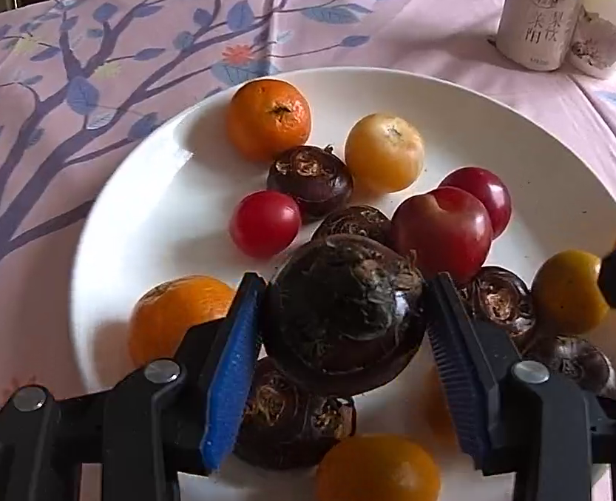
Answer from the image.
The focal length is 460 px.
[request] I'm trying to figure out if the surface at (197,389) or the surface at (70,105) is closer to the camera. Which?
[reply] the surface at (197,389)
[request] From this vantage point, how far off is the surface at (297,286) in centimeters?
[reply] around 11.1 cm
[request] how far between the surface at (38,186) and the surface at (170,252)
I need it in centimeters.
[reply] around 11.3 cm
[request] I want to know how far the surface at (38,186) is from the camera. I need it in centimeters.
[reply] around 24.3 cm
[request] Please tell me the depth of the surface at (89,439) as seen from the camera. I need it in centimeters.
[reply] around 7.4 cm
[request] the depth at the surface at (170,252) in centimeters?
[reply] around 20.7 cm
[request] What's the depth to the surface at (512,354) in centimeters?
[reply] around 8.6 cm
